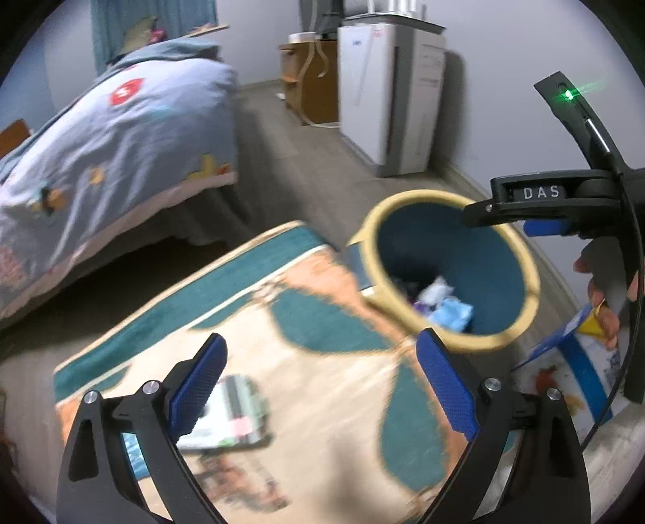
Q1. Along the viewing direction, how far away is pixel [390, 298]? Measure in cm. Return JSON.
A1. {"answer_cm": 24.0}

